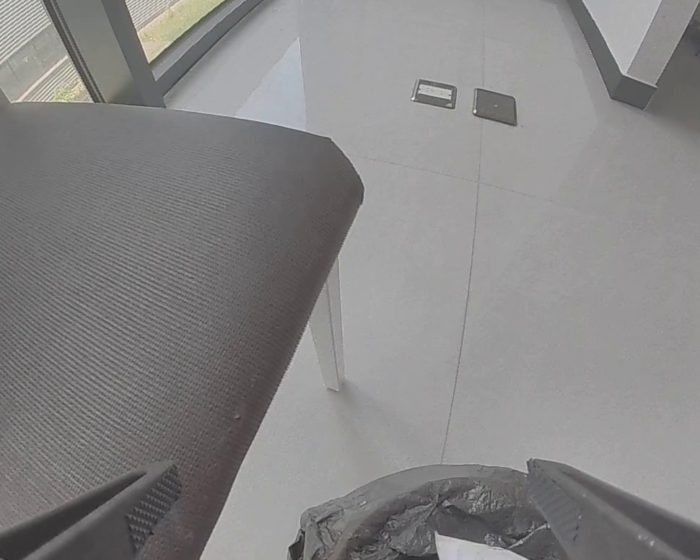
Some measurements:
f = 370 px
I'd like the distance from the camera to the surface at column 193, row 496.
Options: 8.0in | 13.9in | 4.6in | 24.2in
4.6in
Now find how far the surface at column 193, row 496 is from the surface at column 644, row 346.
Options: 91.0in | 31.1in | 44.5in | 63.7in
31.1in
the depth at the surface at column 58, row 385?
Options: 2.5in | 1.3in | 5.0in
5.0in
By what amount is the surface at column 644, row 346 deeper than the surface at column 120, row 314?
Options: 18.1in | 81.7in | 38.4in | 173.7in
18.1in
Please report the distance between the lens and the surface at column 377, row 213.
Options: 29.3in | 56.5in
29.3in
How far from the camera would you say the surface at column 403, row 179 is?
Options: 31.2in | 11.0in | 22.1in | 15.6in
31.2in
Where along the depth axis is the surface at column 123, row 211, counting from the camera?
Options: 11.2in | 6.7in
6.7in
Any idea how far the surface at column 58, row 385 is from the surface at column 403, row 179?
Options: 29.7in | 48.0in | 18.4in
29.7in
